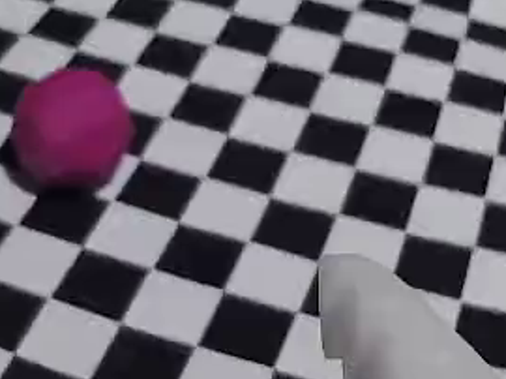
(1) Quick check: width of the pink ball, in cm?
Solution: Width-wise, the pink ball comes in at 3.4 centimeters.
